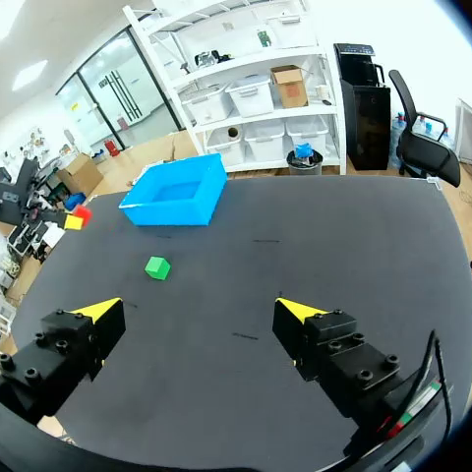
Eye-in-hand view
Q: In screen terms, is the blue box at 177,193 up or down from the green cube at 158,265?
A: Up.
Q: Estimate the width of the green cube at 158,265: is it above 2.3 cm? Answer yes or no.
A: Yes.
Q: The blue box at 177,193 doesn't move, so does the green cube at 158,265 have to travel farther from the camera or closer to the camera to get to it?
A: Farther.
